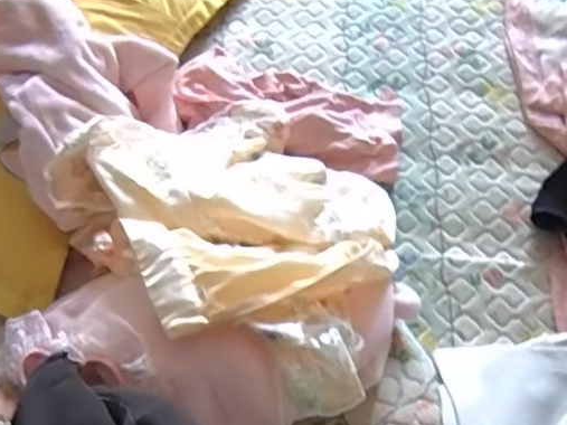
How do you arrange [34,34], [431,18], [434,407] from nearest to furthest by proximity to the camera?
[434,407] → [34,34] → [431,18]

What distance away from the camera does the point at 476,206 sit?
0.903m

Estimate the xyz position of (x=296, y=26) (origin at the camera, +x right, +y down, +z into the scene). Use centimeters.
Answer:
(2.3, -31.8, 106.5)

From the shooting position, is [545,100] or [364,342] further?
[545,100]

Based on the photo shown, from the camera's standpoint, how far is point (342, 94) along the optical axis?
955mm

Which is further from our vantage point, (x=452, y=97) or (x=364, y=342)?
(x=452, y=97)

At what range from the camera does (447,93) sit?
3.272 ft

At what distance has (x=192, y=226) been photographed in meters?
0.723

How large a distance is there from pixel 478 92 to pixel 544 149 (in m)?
0.137

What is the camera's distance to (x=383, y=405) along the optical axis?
2.230 feet

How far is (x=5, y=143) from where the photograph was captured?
81.5cm

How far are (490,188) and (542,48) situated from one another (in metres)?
0.286

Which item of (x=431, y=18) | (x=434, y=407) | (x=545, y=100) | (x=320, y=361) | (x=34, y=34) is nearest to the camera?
(x=320, y=361)

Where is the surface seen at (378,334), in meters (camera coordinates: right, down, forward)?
(0.101, 0.130, 0.675)

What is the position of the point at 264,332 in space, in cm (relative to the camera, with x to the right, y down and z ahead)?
(-1.8, 11.3, 60.0)

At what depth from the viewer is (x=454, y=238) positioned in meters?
0.872

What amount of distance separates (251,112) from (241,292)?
0.353 metres

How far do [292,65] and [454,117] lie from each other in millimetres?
271

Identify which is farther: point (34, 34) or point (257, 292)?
point (34, 34)

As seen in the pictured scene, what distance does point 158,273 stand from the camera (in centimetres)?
62.7

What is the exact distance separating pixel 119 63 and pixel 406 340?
0.518 m

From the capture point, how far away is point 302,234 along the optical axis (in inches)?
29.76

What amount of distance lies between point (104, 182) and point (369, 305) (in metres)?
0.331
